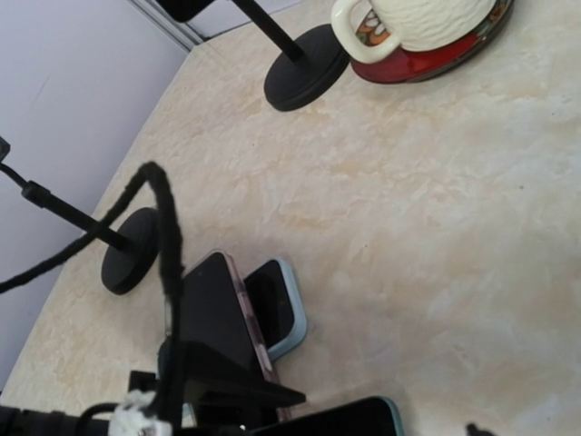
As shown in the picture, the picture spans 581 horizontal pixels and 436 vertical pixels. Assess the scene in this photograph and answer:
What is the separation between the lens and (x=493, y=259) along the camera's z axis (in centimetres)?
24.4

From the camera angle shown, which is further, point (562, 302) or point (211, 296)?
point (211, 296)

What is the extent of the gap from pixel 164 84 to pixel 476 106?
26.91 inches

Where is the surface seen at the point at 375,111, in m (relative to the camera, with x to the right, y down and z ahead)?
(0.074, -0.089, 0.378)

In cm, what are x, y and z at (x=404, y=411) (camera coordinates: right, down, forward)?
(6.3, 10.4, 23.3)

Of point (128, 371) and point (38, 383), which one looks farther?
point (38, 383)

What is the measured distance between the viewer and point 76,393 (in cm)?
47.9

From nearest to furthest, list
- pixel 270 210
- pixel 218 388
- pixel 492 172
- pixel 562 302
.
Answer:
pixel 562 302 → pixel 218 388 → pixel 492 172 → pixel 270 210

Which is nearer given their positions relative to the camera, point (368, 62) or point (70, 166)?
point (368, 62)

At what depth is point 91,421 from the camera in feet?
0.688

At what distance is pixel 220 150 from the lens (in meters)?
0.532

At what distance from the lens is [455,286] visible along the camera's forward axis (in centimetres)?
25.1

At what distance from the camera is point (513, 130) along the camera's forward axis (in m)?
0.275

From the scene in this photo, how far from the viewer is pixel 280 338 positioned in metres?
0.303

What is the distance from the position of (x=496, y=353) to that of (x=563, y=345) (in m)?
0.034

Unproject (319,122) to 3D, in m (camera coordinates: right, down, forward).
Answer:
(0.030, -0.089, 0.424)

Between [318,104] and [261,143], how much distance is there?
2.86 inches

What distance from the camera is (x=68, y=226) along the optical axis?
2.481 feet

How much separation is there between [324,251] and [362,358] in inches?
3.63

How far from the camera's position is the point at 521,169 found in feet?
0.846

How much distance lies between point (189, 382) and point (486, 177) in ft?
0.689

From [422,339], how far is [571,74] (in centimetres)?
19.4

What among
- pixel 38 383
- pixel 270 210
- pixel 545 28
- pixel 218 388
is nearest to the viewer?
pixel 218 388
